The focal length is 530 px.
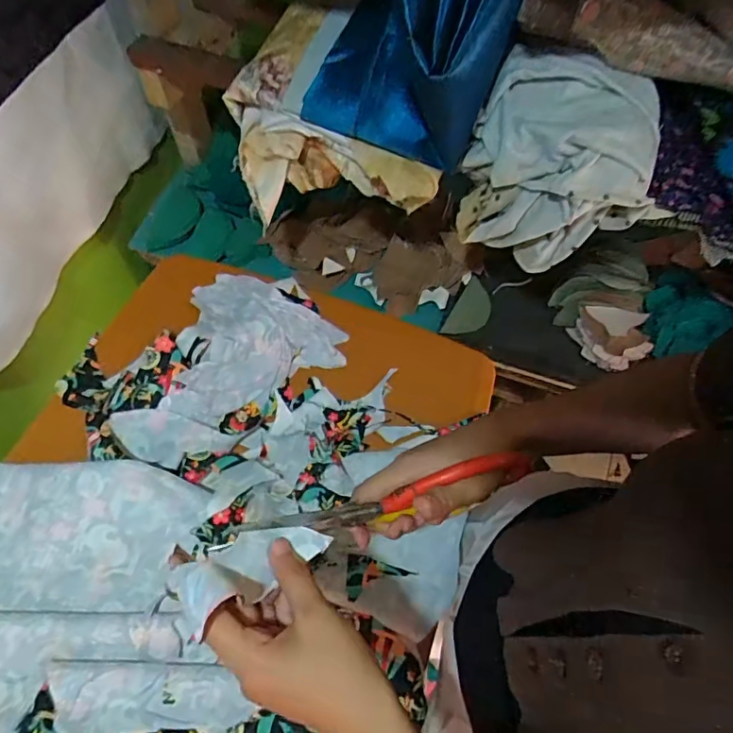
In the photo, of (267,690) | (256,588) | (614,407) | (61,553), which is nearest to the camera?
(267,690)

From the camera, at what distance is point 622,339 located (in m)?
0.730

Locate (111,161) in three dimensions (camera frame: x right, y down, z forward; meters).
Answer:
(-0.403, -0.325, 0.838)

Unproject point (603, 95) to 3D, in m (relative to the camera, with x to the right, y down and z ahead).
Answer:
(0.226, -0.259, 0.507)

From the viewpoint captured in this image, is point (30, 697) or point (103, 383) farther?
point (103, 383)

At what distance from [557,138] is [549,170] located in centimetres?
3.1

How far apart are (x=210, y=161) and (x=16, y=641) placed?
2.334ft

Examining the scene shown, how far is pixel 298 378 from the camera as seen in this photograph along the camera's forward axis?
2.086ft

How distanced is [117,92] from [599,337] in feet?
2.562

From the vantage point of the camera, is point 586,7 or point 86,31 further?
point 86,31

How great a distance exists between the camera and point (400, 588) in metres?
0.519

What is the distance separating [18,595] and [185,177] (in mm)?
647

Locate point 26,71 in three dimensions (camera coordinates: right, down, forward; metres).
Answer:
(-0.402, -0.350, 0.627)

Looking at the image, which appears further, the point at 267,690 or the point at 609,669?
the point at 267,690

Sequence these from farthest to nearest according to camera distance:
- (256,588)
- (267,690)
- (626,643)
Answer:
(256,588) > (267,690) > (626,643)

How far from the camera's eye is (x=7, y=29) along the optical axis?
1.939 feet

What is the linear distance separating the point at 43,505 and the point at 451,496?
0.434 metres

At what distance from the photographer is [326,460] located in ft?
1.886

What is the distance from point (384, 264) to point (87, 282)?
482 mm

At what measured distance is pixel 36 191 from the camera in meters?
0.724

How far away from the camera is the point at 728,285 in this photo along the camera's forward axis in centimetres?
77.5

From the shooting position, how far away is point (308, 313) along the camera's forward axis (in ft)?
2.198

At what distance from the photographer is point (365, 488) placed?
1.206 ft
